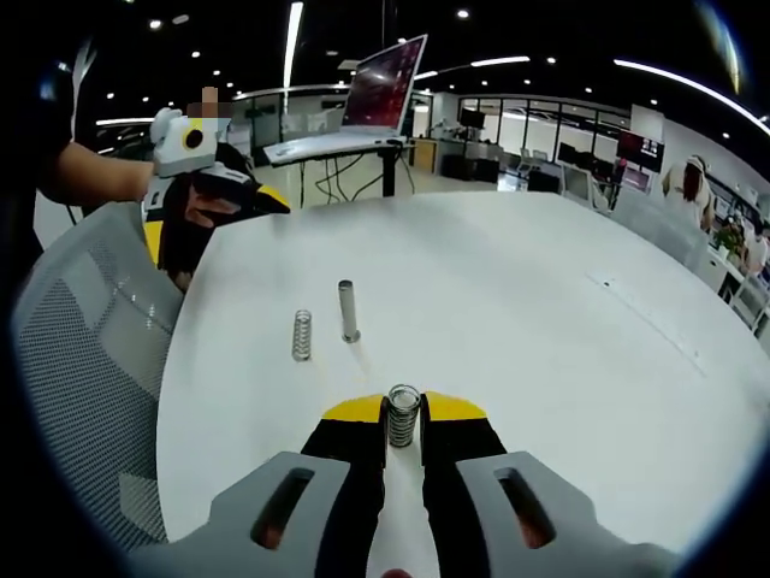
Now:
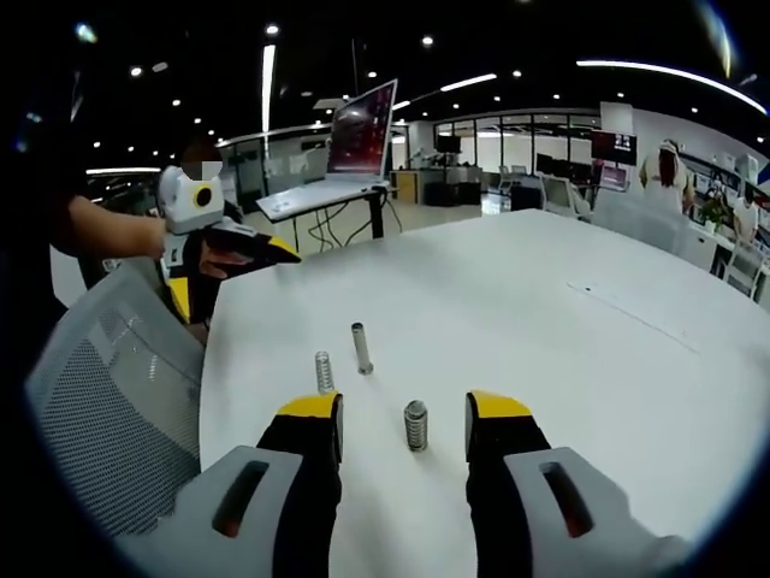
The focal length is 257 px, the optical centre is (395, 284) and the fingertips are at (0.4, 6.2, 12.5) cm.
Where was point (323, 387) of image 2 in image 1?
[298, 352]
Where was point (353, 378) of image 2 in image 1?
[334, 345]
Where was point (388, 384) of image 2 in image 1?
[371, 356]
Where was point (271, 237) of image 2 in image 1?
[261, 185]
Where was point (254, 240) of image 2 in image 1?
[244, 187]
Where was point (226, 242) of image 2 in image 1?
[215, 188]
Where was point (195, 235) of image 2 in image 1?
[181, 179]
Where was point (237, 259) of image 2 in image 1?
[225, 207]
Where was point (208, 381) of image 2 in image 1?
[181, 330]
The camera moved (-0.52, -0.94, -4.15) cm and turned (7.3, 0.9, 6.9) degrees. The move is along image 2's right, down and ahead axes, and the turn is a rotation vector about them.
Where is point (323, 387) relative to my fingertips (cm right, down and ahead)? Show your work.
In image 1: (298, 352)
Lens distortion: small
Corrected for the turn = (298, 352) rotated by (-7.3, -0.9, -6.9) degrees = (300, 401)
Disparity in x = 300 - 323 = -23 px
Pixels from centre = 300 - 395 = -95 px
Depth = (focal length · move right - pixels from centre · move ahead) / disparity = (257 · (-0.52) - (-95) · (-4.15)) / (-23) = (-133.64 - 394.25) / (-23) = -527.89 / (-23) = 23.0 cm
Right of the camera ≈ -7.0 cm
Down from the camera ≈ 10.1 cm
From the fingertips = (right, down, depth) - fingertips = (-7.0, 10.1, 23.0) - (0.4, 6.2, 12.5) = (-7.4, 3.9, 10.5) cm
Would the fingertips close on that exact spot? no
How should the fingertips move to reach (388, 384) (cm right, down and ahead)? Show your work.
In image 1: (371, 356)
Lens distortion: too large to triangulate
Depth ≈ 23.9 cm
Right of the camera ≈ -0.7 cm
Down from the camera ≈ 9.8 cm
From the fingertips = (right, down, depth) - fingertips = (-0.7, 9.8, 23.9) - (0.4, 6.2, 12.5) = (-1.1, 3.6, 11.4) cm
Would the fingertips close on that exact spot? no
